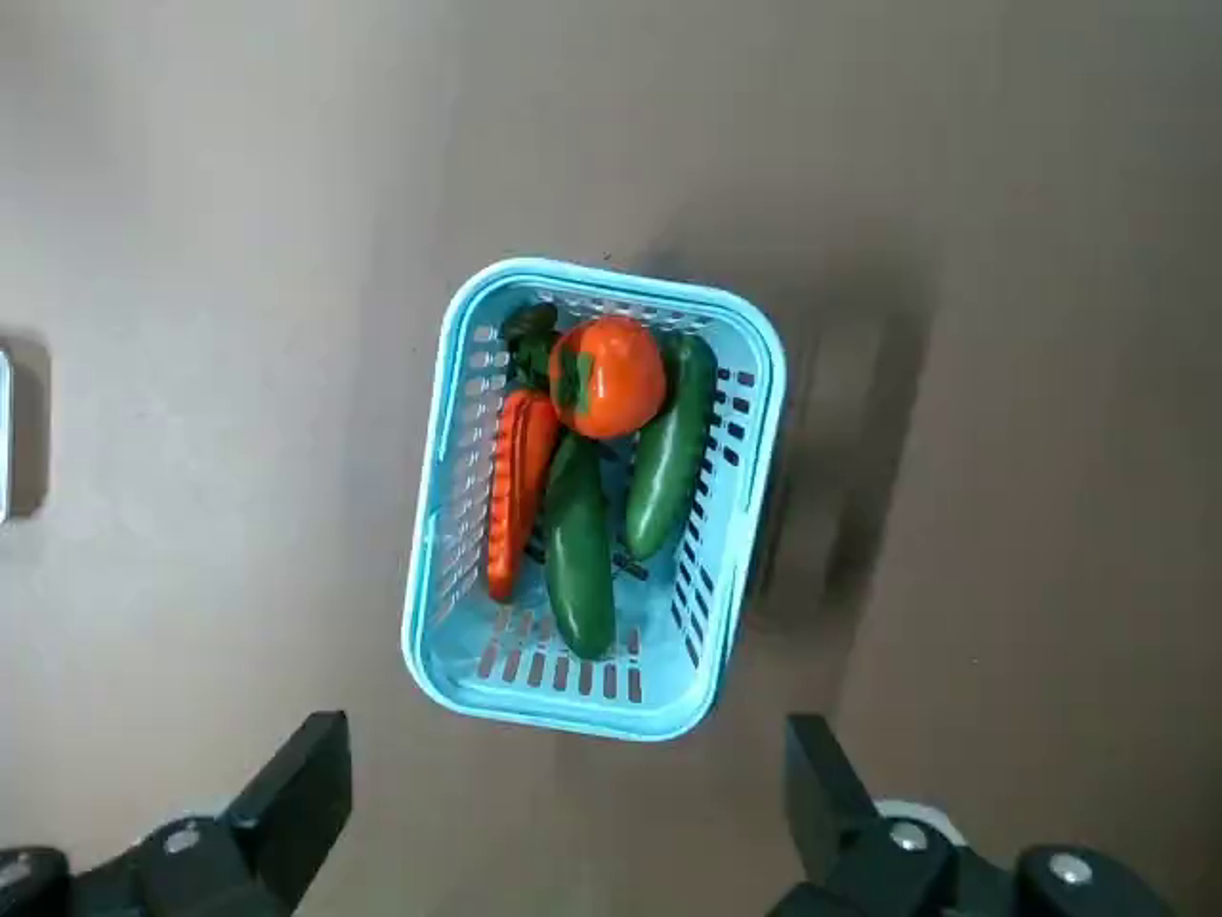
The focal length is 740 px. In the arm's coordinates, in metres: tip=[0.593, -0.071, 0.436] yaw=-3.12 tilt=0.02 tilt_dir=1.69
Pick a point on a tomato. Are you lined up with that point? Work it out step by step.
Tomato: at (608, 377)
Going straight down, the gripper lands at: (603, 465)
Offset right in the picture ≈ 0.004 m
Offset up in the picture ≈ 0.065 m
Picture right, in the arm's axes = (cos(yaw), sin(yaw)) = (cos(-3.12), sin(-3.12)) = (-1.000, -0.022)
Picture up, in the arm's axes = (-sin(yaw), cos(yaw)) = (0.022, -1.000)
Move = offset right × picture right + offset up × picture up = 0.004 × (-1.000, -0.022) + 0.065 × (0.022, -1.000) = (-0.003, -0.065) m
Goal = tip + move = (0.593, -0.071) + (-0.003, -0.065) = (0.590, -0.136) m
Distance to move = √((-0.003)² + (-0.065)²) = 0.065 m
Lined up (within 0.02 m)? 0.065 ≥ 0.02, so no
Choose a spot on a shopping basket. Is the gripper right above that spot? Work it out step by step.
Shopping basket: at (442, 629)
Going straight down, the gripper lands at: (603, 465)
Offset right in the picture ≈ -0.107 m
Offset up in the picture ≈ -0.100 m
Picture right, in the arm's axes = (cos(yaw), sin(yaw)) = (cos(-3.12), sin(-3.12)) = (-1.000, -0.022)
Picture up, in the arm's axes = (-sin(yaw), cos(yaw)) = (0.022, -1.000)
Move = offset right × picture right + offset up × picture up = -0.107 × (-1.000, -0.022) + (-0.100) × (0.022, -1.000) = (0.105, 0.102) m
Goal = tip + move = (0.593, -0.071) + (0.105, 0.102) = (0.698, 0.031) m
Distance to move = √(0.105² + 0.102²) = 0.146 m
Lined up (within 0.02 m)? 0.146 ≥ 0.02, so no
